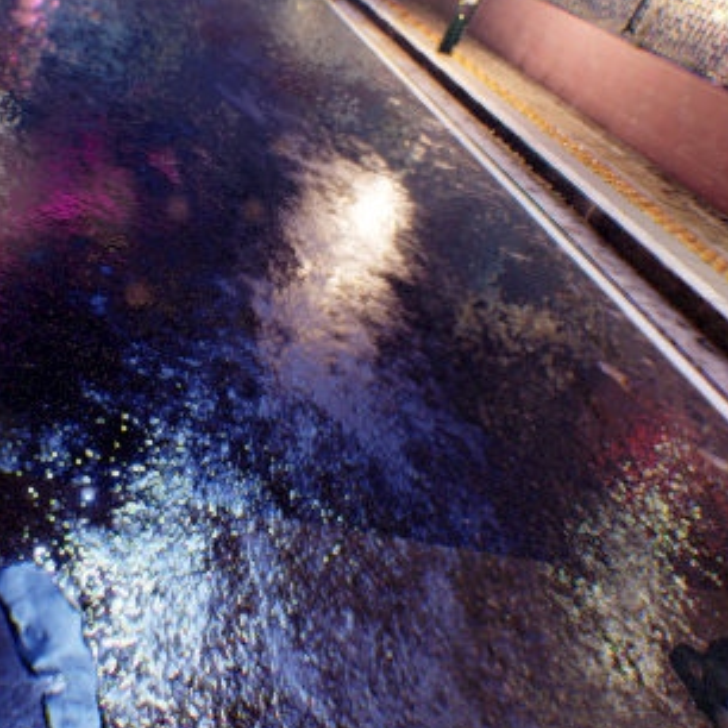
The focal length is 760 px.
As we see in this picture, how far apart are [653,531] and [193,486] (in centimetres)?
191

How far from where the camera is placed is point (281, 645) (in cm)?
216

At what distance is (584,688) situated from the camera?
2.58 m

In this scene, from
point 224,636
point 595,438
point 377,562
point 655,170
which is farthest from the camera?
point 655,170

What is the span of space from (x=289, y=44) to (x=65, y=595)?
7322 mm

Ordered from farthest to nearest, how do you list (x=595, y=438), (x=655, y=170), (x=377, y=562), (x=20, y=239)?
(x=655, y=170) > (x=595, y=438) > (x=20, y=239) > (x=377, y=562)

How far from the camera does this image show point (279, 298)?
3525mm

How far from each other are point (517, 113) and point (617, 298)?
3.90 metres

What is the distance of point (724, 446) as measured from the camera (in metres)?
4.35

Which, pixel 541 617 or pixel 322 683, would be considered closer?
pixel 322 683

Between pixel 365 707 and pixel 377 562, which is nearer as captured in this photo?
pixel 365 707

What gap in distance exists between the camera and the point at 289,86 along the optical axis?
6536mm

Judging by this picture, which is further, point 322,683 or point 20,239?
point 20,239

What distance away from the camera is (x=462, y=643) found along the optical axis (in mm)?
2476

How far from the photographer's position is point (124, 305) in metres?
2.94

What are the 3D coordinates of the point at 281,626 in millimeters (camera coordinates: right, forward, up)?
(-239, 2198, -673)

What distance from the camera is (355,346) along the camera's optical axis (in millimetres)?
3499

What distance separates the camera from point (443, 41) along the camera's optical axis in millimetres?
9939

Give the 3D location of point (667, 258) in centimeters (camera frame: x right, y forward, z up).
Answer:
(216, 603, 84)

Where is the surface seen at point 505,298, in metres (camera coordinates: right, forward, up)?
(0.79, 4.68, 0.42)

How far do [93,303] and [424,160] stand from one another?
4098 millimetres

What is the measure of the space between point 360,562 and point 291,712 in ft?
1.84

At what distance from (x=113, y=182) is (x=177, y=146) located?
0.84 m
